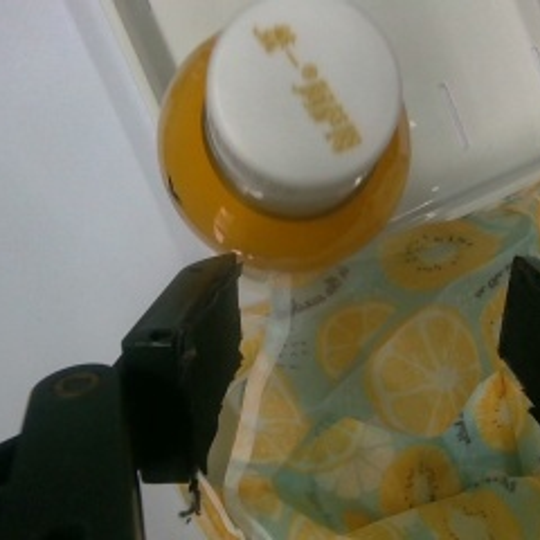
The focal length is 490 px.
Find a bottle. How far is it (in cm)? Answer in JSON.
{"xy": [286, 129], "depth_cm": 7.2}
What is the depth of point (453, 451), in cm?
25.3
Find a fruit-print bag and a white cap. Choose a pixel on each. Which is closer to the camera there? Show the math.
Fruit-print bag: at (392, 448), depth ≈ 24.3 cm
White cap: at (302, 100), depth ≈ 7.2 cm
Comparison: 7.2 < 24.3
Closer to the camera: white cap
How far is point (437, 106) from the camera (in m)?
0.244
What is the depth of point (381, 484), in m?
0.239
